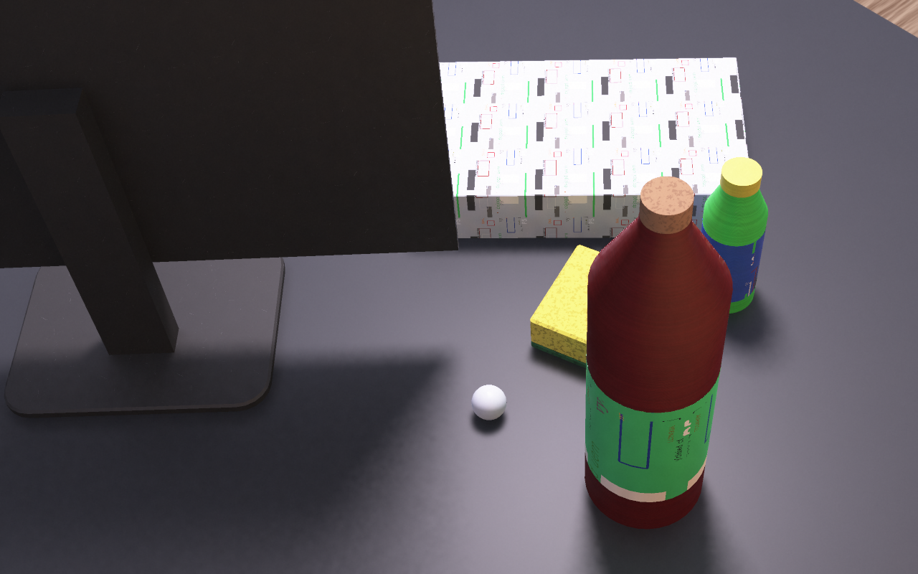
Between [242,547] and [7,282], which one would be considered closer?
[242,547]

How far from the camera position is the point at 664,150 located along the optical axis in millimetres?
1095

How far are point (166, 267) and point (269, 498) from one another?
0.252 meters

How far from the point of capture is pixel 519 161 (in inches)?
43.25

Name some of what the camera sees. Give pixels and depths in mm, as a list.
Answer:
- bottle (653, 360): 769 mm
- box (584, 140): 1109 mm

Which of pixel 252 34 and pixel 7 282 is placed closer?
pixel 252 34

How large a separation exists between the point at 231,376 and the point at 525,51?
0.462 meters

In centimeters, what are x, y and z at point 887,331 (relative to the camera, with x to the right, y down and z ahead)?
(34.6, 3.6, 102.8)

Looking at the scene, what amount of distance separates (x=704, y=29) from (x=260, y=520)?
66.4 centimetres

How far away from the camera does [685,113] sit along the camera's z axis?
1121 millimetres

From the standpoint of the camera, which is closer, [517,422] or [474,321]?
[517,422]

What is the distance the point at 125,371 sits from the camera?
104.4 centimetres

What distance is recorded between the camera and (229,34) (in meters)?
0.823

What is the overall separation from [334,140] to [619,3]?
0.517m

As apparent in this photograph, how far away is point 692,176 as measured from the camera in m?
1.074

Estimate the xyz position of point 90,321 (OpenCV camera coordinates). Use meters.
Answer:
(-0.312, 0.029, 1.079)

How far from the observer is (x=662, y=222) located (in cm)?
71.5

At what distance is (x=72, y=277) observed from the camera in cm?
97.6
